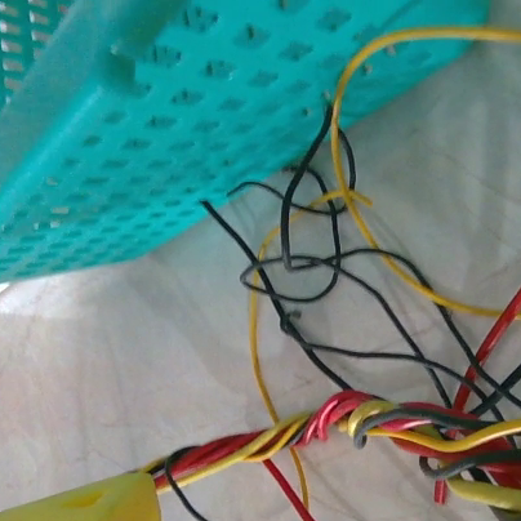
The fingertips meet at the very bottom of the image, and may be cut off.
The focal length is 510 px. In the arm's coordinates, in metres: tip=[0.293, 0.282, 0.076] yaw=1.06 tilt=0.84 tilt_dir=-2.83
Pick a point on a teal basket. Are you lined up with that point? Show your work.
Teal basket: pixel (112, 138)
Going straight down, the gripper lands at: (435, 460)
Error right in the picture ≈ -0.045 m
Error up in the picture ≈ 0.074 m
Picture right, in the arm's axes = (cos(yaw), sin(yaw)) = (cos(1.06), sin(1.06)) = (0.489, 0.872)
Picture up, in the arm's axes = (-sin(yaw), cos(yaw)) = (-0.872, 0.489)
Move = error right * picture right + error up * picture up = -0.045 * (0.489, 0.872) + 0.074 * (-0.872, 0.489) = (-0.087, -0.003) m
New position = tip + move = (0.293, 0.282) + (-0.087, -0.003) = (0.206, 0.279) m
Length of the move = sqrt((-0.087)^2 + (-0.003)^2) = 0.087 m
Lined up (within 0.02 m)? 0.087 >= 0.02, so no
